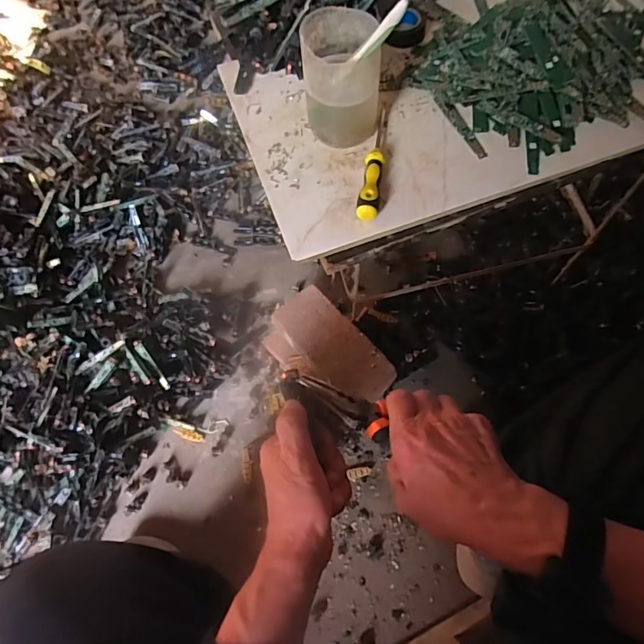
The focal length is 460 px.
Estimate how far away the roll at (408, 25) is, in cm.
55.4
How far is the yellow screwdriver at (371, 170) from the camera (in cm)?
46.8
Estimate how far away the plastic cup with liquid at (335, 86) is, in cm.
46.1
